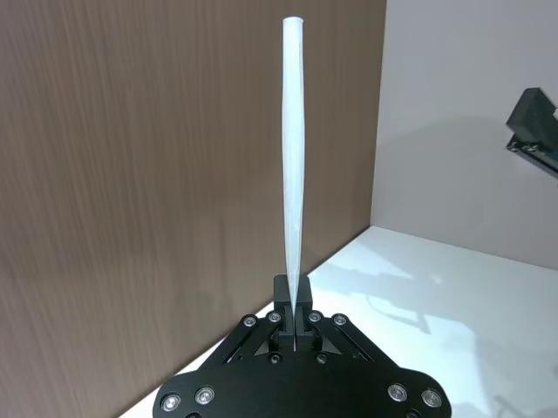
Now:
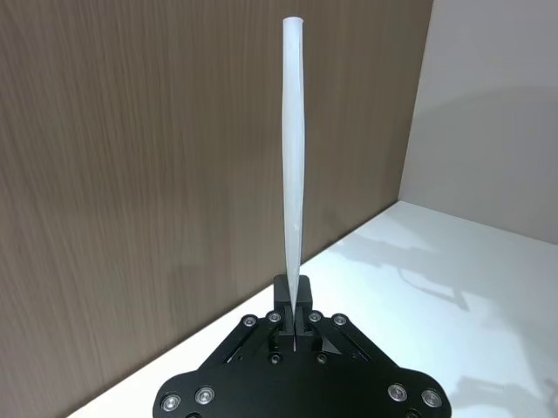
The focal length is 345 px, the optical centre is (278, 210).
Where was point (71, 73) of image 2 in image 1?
[42, 165]
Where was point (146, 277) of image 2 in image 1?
[122, 328]
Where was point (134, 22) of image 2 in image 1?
[96, 114]
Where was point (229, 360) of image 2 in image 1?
on the gripper
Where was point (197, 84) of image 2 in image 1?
[158, 155]
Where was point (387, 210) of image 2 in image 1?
[359, 236]
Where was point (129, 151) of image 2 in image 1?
[98, 221]
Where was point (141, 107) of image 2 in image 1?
[107, 182]
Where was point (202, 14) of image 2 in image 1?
[158, 96]
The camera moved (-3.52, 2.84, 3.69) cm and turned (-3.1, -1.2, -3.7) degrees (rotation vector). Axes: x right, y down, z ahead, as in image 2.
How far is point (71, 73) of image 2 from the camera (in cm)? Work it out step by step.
Same point in image 1: (42, 165)
Lens distortion: small
With the camera's turn undone = (42, 165) rotated by (3.1, 1.2, 3.7) degrees = (54, 132)
Disparity in y = 132 - 73 = 59 px
Pixels from centre = 132 - 210 = -78 px
Depth = (focal length * move down - pixels from centre * move ahead) / disparity = (345 * 2.84 - (-78) * 3.69) / 59 = (979.8 - (-287.82)) / 59 = 1267.62 / 59 = 21.5 cm
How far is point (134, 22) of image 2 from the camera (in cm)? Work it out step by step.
Same point in image 1: (96, 114)
Lens distortion: small
With the camera's turn undone = (96, 114) rotated by (3.1, 1.2, 3.7) degrees = (109, 83)
Disparity in y = 83 - 22 = 61 px
Pixels from centre = 83 - 210 = -127 px
Depth = (focal length * move down - pixels from centre * move ahead) / disparity = (345 * 2.84 - (-127) * 3.69) / 61 = (979.8 - (-468.63)) / 61 = 1448.43 / 61 = 23.7 cm
